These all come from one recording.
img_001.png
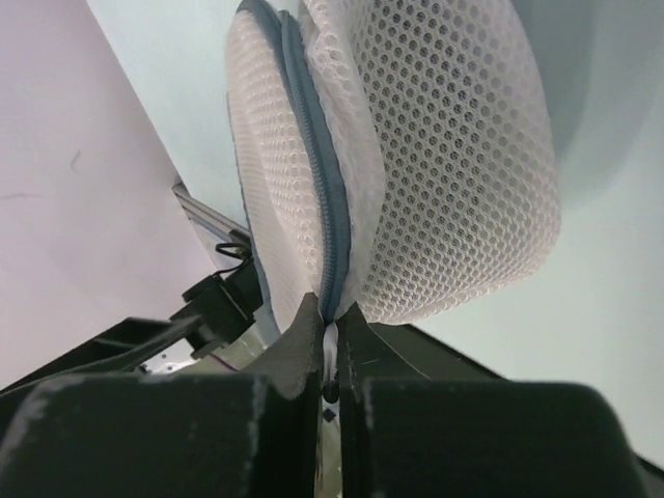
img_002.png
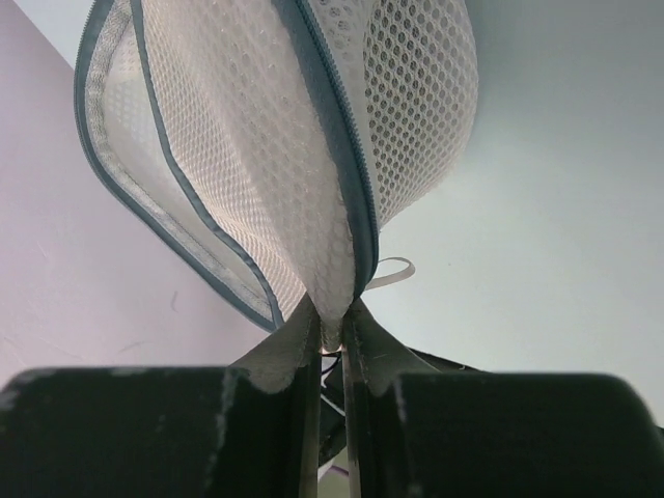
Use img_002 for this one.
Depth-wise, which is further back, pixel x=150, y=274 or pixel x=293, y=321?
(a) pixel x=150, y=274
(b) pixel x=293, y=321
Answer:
(a) pixel x=150, y=274
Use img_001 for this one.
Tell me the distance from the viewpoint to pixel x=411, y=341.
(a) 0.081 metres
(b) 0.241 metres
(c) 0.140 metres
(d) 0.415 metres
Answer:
(d) 0.415 metres
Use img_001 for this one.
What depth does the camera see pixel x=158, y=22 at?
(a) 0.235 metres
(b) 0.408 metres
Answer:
(b) 0.408 metres
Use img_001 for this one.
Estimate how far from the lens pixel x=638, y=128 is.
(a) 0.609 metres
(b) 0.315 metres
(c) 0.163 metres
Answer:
(c) 0.163 metres
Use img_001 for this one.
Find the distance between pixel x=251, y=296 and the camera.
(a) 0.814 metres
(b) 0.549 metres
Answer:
(b) 0.549 metres
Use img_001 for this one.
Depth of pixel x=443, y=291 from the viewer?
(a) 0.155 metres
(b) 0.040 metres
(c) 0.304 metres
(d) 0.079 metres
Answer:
(a) 0.155 metres
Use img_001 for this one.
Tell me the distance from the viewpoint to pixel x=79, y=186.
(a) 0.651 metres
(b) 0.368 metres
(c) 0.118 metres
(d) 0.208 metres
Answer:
(a) 0.651 metres
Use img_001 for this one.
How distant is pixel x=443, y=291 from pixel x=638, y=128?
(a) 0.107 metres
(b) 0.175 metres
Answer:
(a) 0.107 metres
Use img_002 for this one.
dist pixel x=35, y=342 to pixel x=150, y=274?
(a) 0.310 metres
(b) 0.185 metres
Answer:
(b) 0.185 metres
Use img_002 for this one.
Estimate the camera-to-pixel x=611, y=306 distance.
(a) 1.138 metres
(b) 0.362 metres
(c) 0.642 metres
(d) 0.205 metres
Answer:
(d) 0.205 metres
